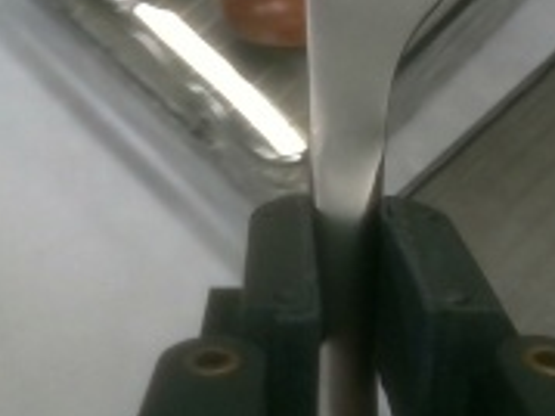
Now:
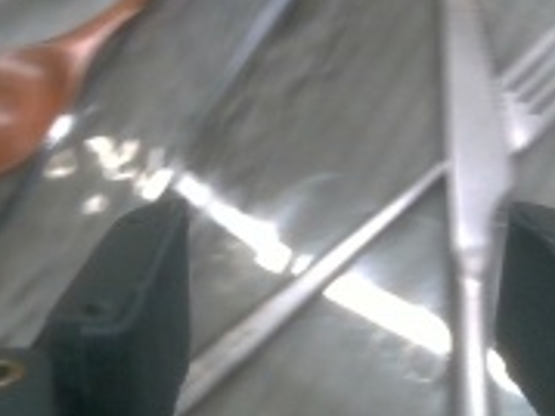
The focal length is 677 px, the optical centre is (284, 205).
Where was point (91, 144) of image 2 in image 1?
hidden
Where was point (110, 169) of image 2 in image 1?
hidden
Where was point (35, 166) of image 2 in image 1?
hidden
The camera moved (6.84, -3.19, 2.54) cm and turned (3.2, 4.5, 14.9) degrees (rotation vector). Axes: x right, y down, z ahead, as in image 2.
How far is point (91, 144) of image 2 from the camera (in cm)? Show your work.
Same point in image 1: hidden, so can't triangulate
Depth by eye ≈ 23.4 cm
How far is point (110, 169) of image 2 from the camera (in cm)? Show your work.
Same point in image 1: hidden, so can't triangulate
Depth by eye ≈ 23.1 cm
